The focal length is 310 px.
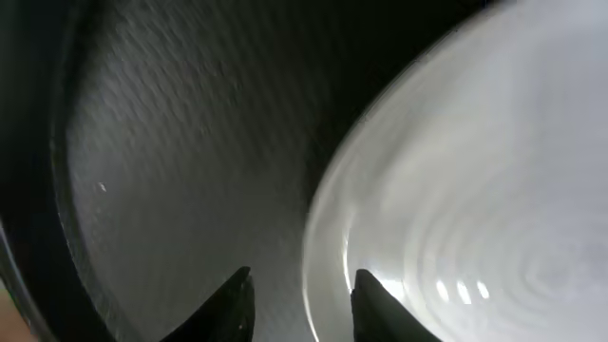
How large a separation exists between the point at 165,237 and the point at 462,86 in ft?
0.422

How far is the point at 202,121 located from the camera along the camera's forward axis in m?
0.114

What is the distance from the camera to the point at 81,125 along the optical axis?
4.78 inches

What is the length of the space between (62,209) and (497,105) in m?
0.175

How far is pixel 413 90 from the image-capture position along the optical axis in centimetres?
8.9

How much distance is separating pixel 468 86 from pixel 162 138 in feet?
0.348

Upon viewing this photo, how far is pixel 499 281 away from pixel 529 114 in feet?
0.193

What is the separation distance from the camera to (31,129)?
11.9 cm

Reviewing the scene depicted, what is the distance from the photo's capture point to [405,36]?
0.293ft

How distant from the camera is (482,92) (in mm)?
86

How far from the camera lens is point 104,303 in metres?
0.156

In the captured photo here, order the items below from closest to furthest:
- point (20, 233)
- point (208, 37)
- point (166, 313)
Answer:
point (208, 37)
point (20, 233)
point (166, 313)

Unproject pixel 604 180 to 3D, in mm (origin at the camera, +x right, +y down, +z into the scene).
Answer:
(90, 3, 91)

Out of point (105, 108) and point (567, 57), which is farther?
point (105, 108)

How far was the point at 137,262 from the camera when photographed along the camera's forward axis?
0.144 meters

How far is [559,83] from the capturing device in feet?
0.272

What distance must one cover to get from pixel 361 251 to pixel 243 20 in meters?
0.087

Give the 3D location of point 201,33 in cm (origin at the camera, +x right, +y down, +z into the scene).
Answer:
(-3.3, -4.5, 10.2)

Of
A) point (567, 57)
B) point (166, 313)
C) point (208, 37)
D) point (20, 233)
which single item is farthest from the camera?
point (166, 313)

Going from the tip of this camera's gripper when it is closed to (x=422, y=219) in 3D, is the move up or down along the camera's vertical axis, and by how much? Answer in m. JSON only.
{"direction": "up", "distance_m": 0.018}

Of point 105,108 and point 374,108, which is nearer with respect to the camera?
point 374,108

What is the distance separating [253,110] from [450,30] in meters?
0.066

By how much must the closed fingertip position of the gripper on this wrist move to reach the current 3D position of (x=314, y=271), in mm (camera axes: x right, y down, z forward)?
(5, 2, 17)

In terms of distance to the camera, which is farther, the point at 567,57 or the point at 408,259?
the point at 408,259

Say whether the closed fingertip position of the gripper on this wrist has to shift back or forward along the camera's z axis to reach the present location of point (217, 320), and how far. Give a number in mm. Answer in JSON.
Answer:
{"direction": "back", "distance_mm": 33}

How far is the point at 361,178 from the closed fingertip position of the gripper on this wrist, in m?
0.038

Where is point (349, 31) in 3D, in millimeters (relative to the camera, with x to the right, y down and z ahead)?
(15, -43, 95)
